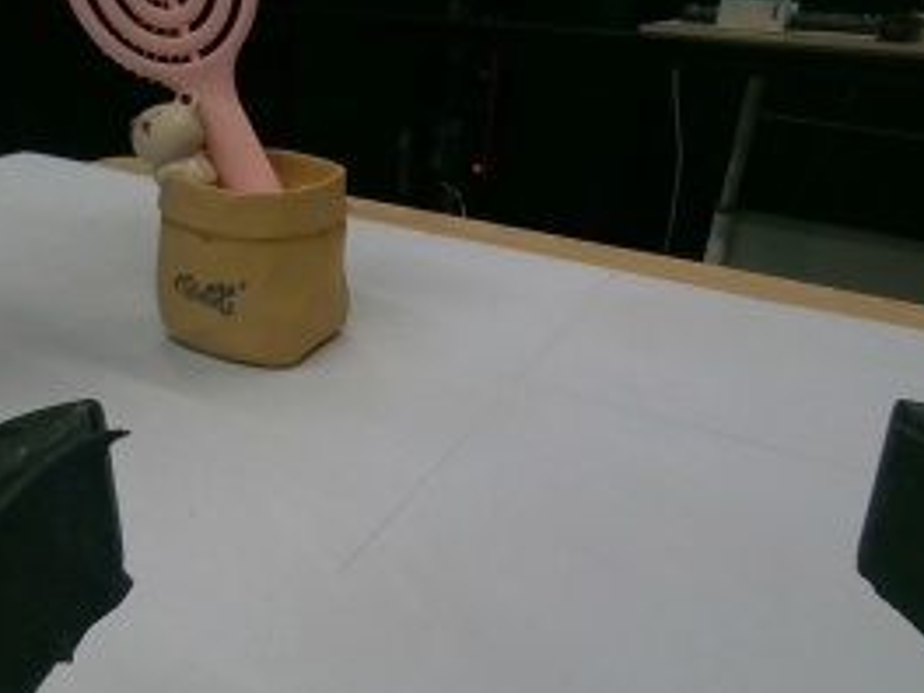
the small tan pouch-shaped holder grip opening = 0.08 m
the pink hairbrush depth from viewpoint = 0.29 m
